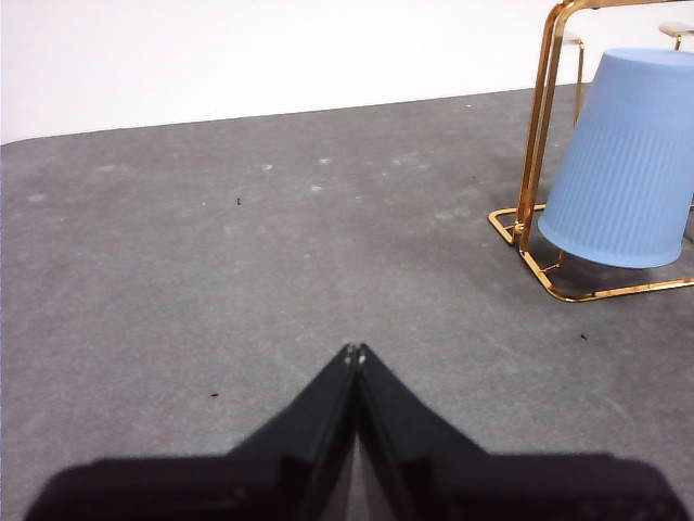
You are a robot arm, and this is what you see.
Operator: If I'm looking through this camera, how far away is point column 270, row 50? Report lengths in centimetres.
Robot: That's 65.5 centimetres.
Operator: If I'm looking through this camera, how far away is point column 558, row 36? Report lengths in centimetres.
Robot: That's 29.0 centimetres.
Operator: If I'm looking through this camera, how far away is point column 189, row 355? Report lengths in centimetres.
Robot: That's 29.8 centimetres.
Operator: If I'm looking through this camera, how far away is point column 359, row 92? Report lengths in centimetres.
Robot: That's 70.6 centimetres.
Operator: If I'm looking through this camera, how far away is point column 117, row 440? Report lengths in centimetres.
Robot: That's 25.1 centimetres.
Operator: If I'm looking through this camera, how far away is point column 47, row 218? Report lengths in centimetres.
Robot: That's 45.6 centimetres.
